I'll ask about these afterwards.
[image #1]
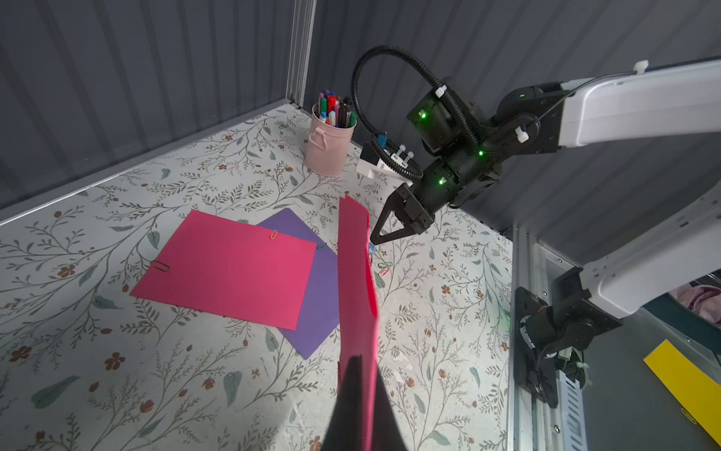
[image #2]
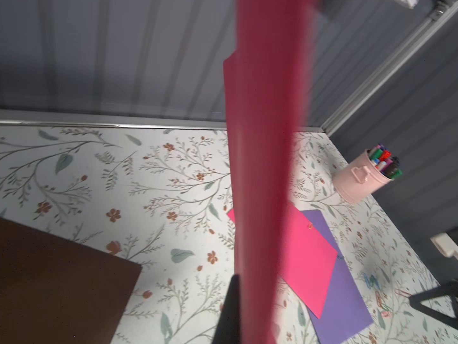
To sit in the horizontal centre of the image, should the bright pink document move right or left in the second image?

left

